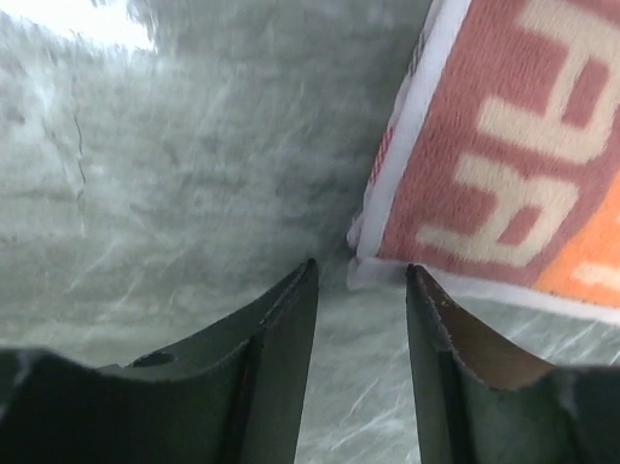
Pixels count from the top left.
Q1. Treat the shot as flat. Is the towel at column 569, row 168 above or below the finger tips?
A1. The towel at column 569, row 168 appears above the finger tips in the shot.

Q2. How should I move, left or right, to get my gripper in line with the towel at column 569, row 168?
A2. Confirmed: right.

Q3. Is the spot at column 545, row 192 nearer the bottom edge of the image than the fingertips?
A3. No.

